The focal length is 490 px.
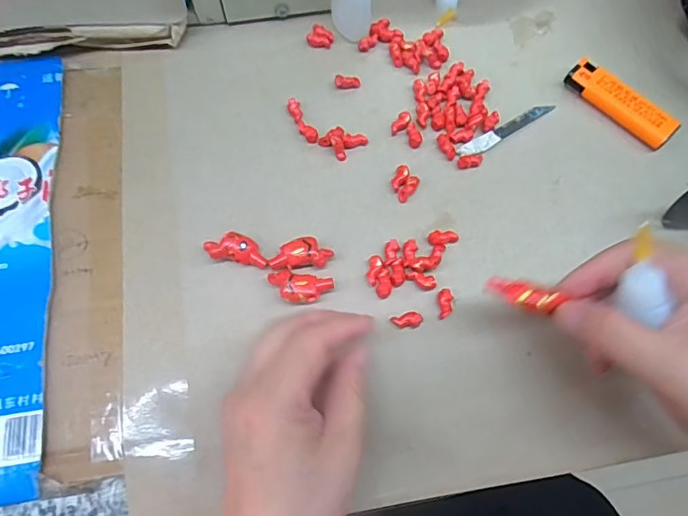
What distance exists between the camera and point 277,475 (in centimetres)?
19.6

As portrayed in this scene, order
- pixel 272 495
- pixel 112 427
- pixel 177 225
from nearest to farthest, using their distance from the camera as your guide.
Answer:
pixel 272 495 → pixel 112 427 → pixel 177 225

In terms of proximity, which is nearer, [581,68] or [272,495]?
[272,495]

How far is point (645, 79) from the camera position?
36.6 centimetres

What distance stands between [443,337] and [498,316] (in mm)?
36

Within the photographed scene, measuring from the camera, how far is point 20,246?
0.986 feet

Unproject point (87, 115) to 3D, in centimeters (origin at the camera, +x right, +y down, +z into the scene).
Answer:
(-17.9, -10.0, 34.1)

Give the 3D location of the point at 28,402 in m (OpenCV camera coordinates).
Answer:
(-0.174, 0.080, 0.269)

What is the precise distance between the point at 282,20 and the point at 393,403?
0.293m

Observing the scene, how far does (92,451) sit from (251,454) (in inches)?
4.83

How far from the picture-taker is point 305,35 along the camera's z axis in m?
0.367

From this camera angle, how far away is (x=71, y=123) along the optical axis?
336 mm

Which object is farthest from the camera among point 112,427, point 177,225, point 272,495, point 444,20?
point 444,20

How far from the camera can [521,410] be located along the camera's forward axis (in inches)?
11.19

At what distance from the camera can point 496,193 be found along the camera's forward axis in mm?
325

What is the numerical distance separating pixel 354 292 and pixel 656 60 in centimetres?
29.7

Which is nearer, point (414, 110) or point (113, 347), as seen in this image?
point (113, 347)

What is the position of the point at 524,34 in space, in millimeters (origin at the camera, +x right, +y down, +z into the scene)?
(139, -172, 375)

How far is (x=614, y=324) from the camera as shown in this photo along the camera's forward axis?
0.220m

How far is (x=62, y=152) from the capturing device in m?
0.327

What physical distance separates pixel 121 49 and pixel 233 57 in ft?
0.273

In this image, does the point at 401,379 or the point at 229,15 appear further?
the point at 229,15

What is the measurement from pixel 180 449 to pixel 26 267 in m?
0.147
